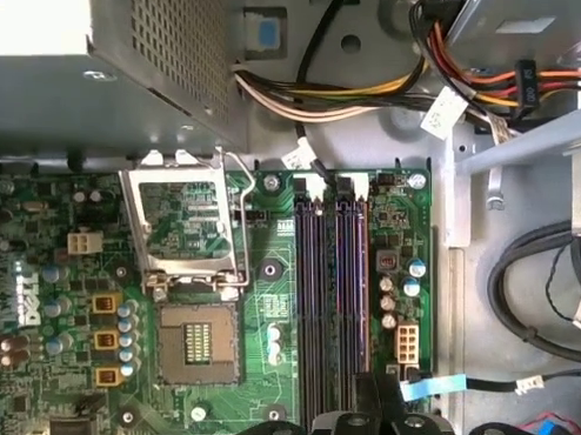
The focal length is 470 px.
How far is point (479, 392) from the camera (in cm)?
25.4
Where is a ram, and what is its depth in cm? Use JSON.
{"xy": [346, 287], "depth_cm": 22.8}
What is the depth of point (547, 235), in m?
0.239
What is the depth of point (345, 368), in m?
0.231
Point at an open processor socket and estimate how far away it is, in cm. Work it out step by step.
Position in the image: (196, 338)
Endpoints: (159, 345), (239, 343)
Size in pixels = √((239 − 159)² + (345 − 343)²) = 80 px
True size ≈ 4.0 cm
Depth = focal length × true size ÷ size in pixels = 470 × 4.0 ÷ 80 = 23.5 cm
